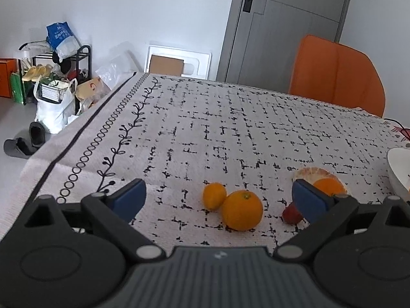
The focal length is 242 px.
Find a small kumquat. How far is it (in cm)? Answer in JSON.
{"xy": [214, 195], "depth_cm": 22.0}
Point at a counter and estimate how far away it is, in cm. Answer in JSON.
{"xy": [222, 128], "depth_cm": 36.5}
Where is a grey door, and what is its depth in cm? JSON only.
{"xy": [290, 5], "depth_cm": 153.5}
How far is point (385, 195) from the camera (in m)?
0.285
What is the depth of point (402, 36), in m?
0.989
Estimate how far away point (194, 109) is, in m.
0.406
